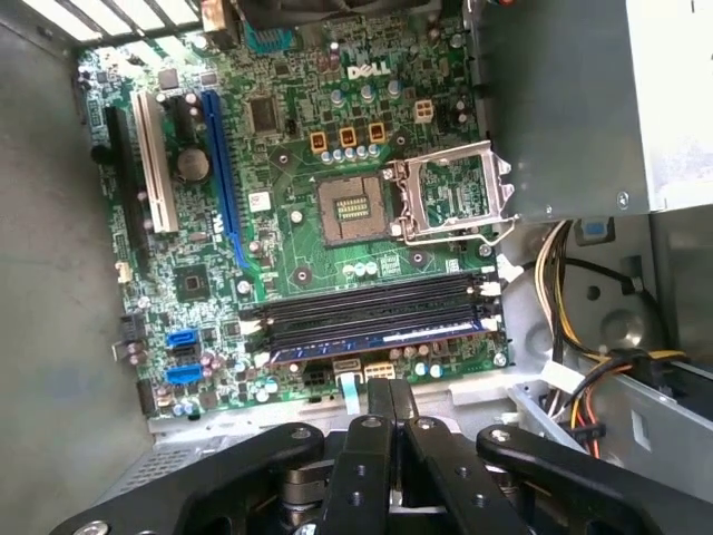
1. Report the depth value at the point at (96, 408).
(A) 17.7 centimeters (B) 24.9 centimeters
(B)
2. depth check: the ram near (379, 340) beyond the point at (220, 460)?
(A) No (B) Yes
(B)
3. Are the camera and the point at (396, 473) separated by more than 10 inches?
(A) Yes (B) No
(B)
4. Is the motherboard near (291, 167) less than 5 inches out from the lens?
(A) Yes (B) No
(B)
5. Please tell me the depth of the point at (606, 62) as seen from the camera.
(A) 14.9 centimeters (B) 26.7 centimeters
(A)
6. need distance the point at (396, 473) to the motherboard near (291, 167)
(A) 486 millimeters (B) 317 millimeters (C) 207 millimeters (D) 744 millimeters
(C)
